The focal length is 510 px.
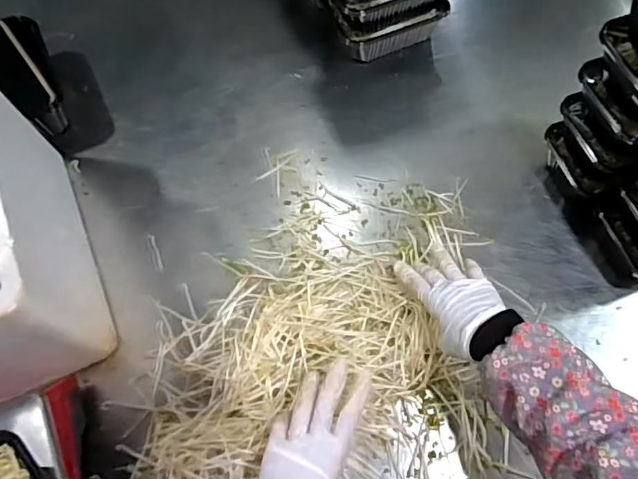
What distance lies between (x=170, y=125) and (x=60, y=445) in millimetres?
440

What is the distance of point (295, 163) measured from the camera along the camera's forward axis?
2.389 ft

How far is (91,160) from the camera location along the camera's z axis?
0.77 meters

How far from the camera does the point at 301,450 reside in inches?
19.05

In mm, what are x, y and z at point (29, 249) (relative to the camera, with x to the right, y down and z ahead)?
(-262, 7, 518)

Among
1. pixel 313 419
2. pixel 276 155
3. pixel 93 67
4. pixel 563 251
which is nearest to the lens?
pixel 313 419

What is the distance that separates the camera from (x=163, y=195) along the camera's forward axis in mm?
721

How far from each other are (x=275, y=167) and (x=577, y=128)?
1.336 feet

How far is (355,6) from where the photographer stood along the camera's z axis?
0.70 meters

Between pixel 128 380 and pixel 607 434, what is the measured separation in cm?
50.8

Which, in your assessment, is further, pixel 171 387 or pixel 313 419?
pixel 171 387

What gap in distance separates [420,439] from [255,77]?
0.56 m

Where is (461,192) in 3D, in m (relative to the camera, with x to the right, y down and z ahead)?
(0.205, -0.067, 0.696)

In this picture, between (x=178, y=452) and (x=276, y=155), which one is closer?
(x=178, y=452)

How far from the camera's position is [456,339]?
0.51 meters

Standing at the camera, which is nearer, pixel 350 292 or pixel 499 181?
pixel 350 292

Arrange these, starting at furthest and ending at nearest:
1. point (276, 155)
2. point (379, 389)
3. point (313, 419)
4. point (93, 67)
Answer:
point (93, 67) > point (276, 155) > point (379, 389) > point (313, 419)

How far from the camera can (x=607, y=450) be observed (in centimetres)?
33.4

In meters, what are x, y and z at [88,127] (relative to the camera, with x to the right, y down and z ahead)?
(-0.325, -0.164, 0.787)

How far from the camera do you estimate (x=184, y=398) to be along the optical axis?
1.994 feet

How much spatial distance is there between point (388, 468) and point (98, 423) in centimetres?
32.5

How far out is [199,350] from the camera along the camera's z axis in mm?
627

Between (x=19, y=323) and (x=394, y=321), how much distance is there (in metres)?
0.37
